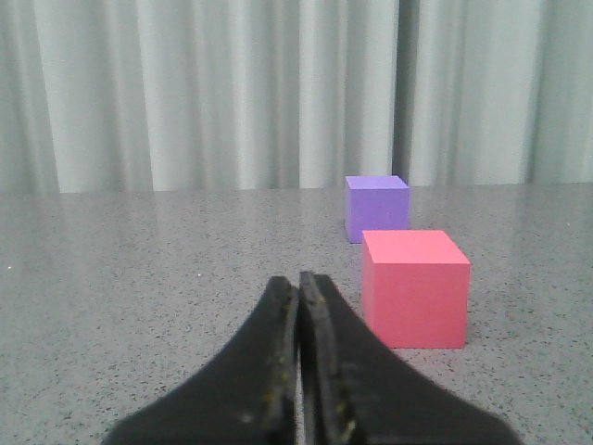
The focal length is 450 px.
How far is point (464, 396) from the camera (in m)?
0.267
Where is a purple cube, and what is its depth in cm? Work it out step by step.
Pixel: (377, 199)
Edge pixels: (346, 209), (408, 209)
Size in the image = 408 - 346 = 62 px
True size ≈ 6.5 cm
Depth = focal length · true size / size in the image = 450 · 6.5 / 62 = 47.2 cm
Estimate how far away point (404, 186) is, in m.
0.473
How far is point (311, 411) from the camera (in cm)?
9.4
